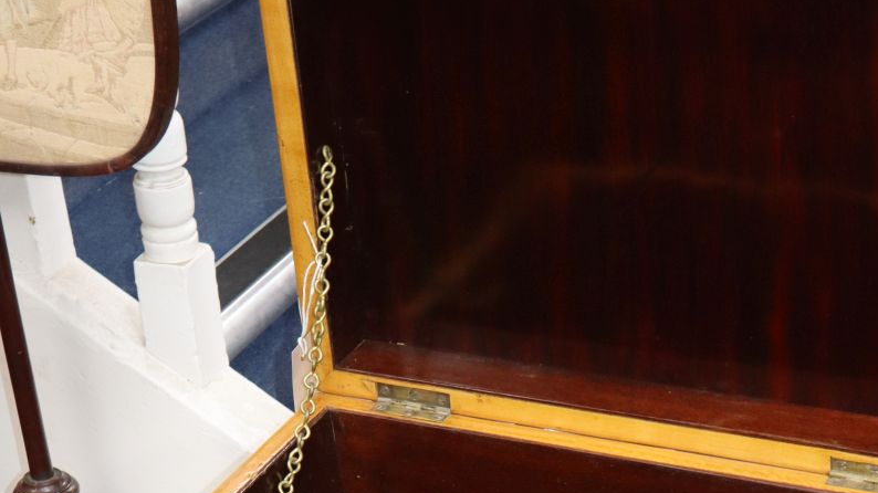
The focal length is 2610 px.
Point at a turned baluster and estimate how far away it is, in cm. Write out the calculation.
Location: (176, 264)
Opposite edges: (173, 115), (196, 381)
Apparent size = sqrt((196 - 173)^2 + (381 - 115)^2) = 267 px
True size: about 24.2 cm
Depth = focal length * true size / apparent size = 2610 * 24.2 / 267 = 236.6 cm
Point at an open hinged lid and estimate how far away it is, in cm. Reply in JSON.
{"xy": [667, 160], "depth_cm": 202.7}
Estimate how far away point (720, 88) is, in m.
1.97
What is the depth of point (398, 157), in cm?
210.3
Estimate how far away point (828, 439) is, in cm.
204.1
